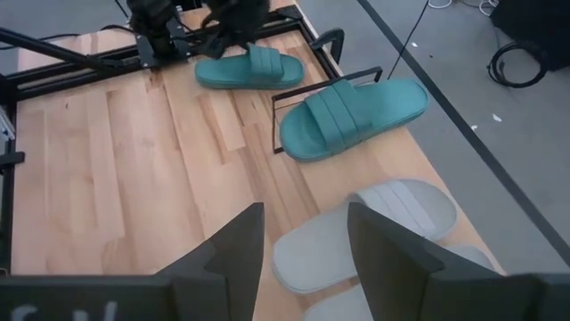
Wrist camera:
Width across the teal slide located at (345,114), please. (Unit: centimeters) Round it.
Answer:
Close to 10 cm.
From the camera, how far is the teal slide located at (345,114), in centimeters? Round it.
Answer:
About 42 cm.
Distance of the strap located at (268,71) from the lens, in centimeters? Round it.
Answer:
65 cm from the camera.
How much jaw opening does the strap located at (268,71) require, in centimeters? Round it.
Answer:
I'd estimate 7 cm.
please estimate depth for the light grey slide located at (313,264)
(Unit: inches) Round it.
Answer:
About 14 in.
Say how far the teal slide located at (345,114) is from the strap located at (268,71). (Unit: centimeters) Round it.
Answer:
I get 30 cm.
